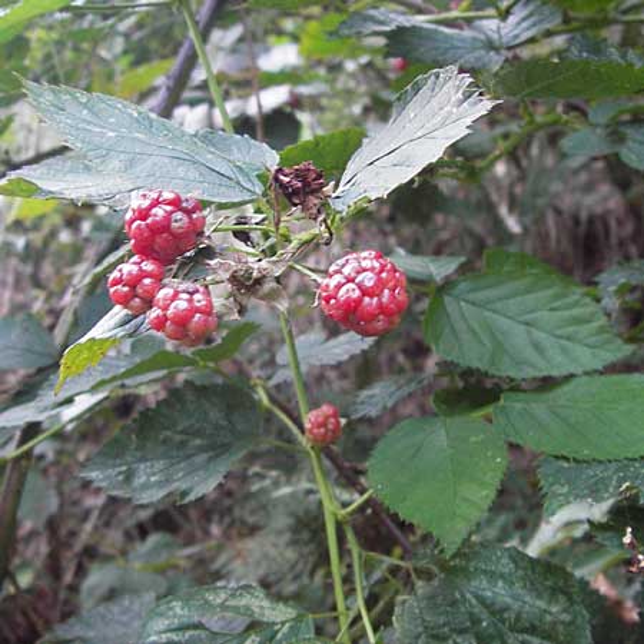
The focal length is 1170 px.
Input: Say which is nearer to the lens: the red unripe blackberry at (364, 292) or the green stem at (319, 480).
Output: The red unripe blackberry.
Input: width of the red unripe blackberry at (364, 292)?
Output: 1.5 cm.
Input: How far away does the dark green leaf at (145, 150) sit from the point where this was shot?
Output: 21.7 cm.
